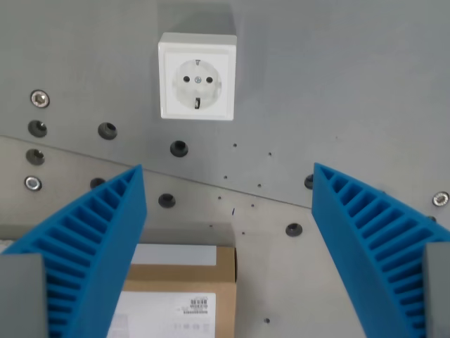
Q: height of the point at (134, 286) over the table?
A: about 6.5 cm
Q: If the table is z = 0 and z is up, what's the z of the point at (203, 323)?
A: about 6.5 cm
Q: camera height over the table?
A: about 38.5 cm
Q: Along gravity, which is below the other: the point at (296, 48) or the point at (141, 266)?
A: the point at (296, 48)
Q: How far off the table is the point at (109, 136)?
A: about 0.0 cm
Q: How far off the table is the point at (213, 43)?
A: about 3.7 cm
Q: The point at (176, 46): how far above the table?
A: about 4.7 cm
